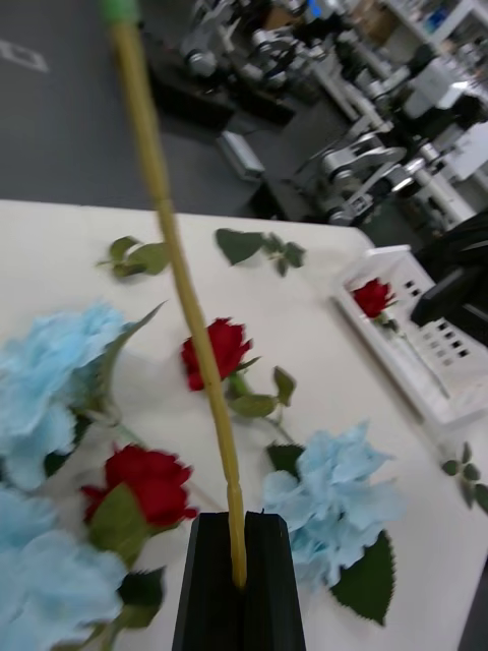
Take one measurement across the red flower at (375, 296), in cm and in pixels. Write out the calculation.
Actual size ≈ 6.0 cm
Edges: (364, 285), (384, 306)
Size in the image = √((384 - 364)² + (306 - 285)²) = 29 px
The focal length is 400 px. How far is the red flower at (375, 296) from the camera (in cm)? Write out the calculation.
Depth = focal length × actual size / size in the image = 400 × 6.0 / 29 = 82.8 cm
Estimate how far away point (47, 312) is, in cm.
41.9
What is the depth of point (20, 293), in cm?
41.3
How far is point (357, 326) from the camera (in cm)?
82.2
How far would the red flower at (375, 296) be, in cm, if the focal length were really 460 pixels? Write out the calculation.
Depth = focal length × actual size / size in the image = 460 × 6.0 / 29 = 95.2 cm
